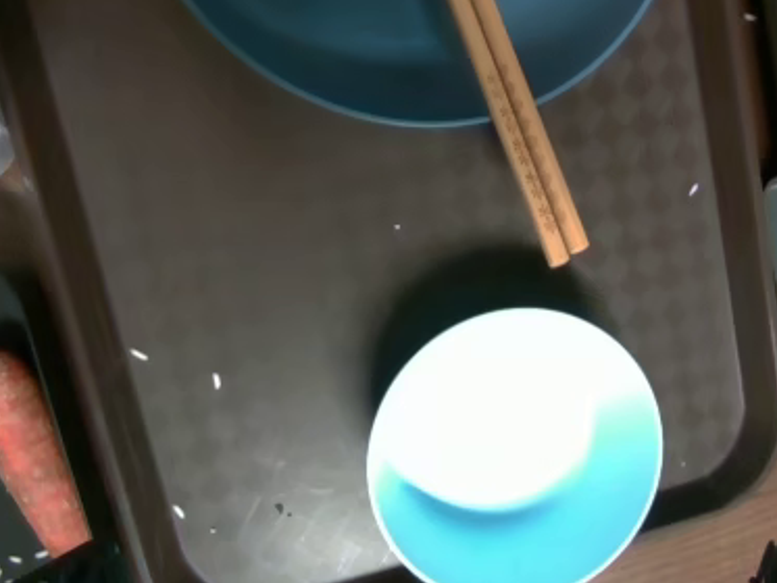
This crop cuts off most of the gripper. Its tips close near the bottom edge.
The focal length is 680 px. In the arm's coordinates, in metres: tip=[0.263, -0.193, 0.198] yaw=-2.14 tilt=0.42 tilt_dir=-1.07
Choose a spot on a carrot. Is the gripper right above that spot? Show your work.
Carrot: at (1, 394)
Going straight down, the gripper lands at: (343, 370)
Offset right in the picture ≈ -0.127 m
Offset up in the picture ≈ -0.003 m
Picture right, in the arm's axes = (cos(yaw), sin(yaw)) = (cos(-2.14), sin(-2.14)) = (-0.539, -0.842)
Picture up, in the arm's axes = (-sin(yaw), cos(yaw)) = (0.842, -0.539)
Move = offset right * picture right + offset up * picture up = -0.127 * (-0.539, -0.842) + (-0.003) * (0.842, -0.539) = (0.066, 0.109) m
Target = tip + move = (0.263, -0.193) + (0.066, 0.109) = (0.329, -0.084) m
Distance to move = sqrt(0.066^2 + 0.109^2) = 0.127 m
Lined up (within 0.02 m)? 0.127 >= 0.02, so no
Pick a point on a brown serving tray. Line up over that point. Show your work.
Brown serving tray: at (278, 236)
Going straight down, the gripper lands at: (343, 370)
Offset right in the picture ≈ -0.027 m
Offset up in the picture ≈ 0.057 m
Picture right, in the arm's axes = (cos(yaw), sin(yaw)) = (cos(-2.14), sin(-2.14)) = (-0.539, -0.842)
Picture up, in the arm's axes = (-sin(yaw), cos(yaw)) = (0.842, -0.539)
Move = offset right * picture right + offset up * picture up = -0.027 * (-0.539, -0.842) + 0.057 * (0.842, -0.539) = (0.063, -0.008) m
Target = tip + move = (0.263, -0.193) + (0.063, -0.008) = (0.326, -0.201) m
Distance to move = sqrt(0.063^2 + (-0.008)^2) = 0.064 m
Lined up to begin with (within 0.02 m)? 0.064 >= 0.02, so no
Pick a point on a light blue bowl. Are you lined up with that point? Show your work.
Light blue bowl: at (513, 554)
Going straight down, the gripper lands at: (343, 370)
Offset right in the picture ≈ 0.071 m
Offset up in the picture ≈ -0.079 m
Picture right, in the arm's axes = (cos(yaw), sin(yaw)) = (cos(-2.14), sin(-2.14)) = (-0.539, -0.842)
Picture up, in the arm's axes = (-sin(yaw), cos(yaw)) = (0.842, -0.539)
Move = offset right * picture right + offset up * picture up = 0.071 * (-0.539, -0.842) + (-0.079) * (0.842, -0.539) = (-0.105, -0.017) m
Target = tip + move = (0.263, -0.193) + (-0.105, -0.017) = (0.158, -0.210) m
Distance to move = sqrt((-0.105)^2 + (-0.017)^2) = 0.106 m
Lined up (within 0.02 m)? 0.106 >= 0.02, so no
